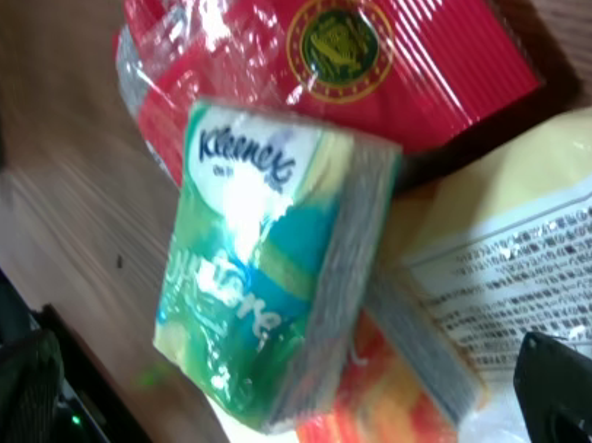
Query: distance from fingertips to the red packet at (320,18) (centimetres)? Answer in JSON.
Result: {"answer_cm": 8.4}
